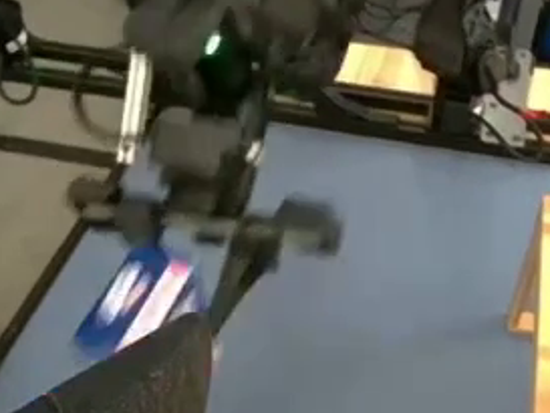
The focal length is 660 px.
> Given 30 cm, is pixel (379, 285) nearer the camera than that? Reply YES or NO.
NO.
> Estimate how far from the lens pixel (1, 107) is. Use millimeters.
~2299 mm.
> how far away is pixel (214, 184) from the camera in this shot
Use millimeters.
~429 mm.
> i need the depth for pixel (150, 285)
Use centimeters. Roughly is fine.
~40 cm.
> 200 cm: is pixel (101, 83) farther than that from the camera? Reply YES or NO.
NO.
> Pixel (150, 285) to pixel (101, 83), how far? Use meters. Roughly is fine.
~0.57 m.
